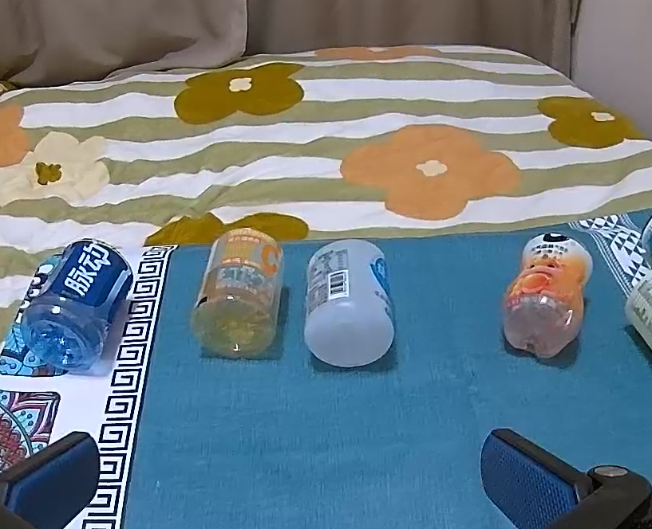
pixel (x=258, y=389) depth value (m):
0.394
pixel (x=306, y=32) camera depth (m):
1.463
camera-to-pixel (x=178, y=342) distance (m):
0.429
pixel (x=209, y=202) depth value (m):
0.906
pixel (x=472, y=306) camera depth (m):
0.452
